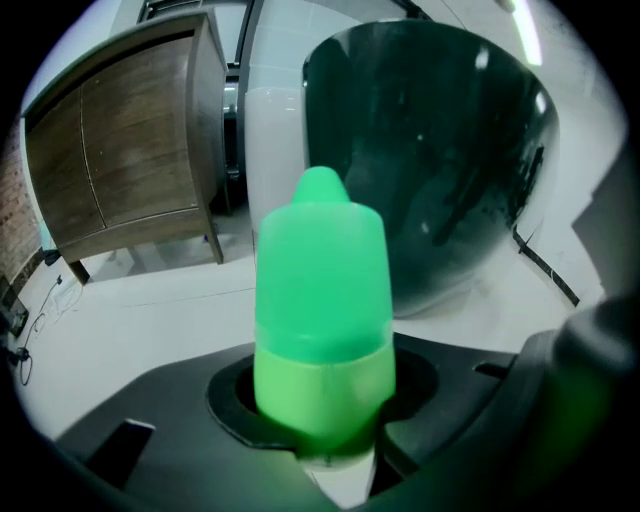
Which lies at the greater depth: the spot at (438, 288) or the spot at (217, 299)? The spot at (217, 299).
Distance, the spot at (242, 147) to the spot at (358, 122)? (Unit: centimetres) About 121.0 centimeters.
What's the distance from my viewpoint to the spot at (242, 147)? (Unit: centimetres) About 93.2 centimeters.
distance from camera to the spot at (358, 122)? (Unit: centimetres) About 14.5 centimeters.
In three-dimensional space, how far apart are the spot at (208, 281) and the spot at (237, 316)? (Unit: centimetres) About 16.7 centimeters.
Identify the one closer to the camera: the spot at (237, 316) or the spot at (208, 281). The spot at (237, 316).
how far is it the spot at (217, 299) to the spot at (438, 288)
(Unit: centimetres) About 52.7 centimeters.
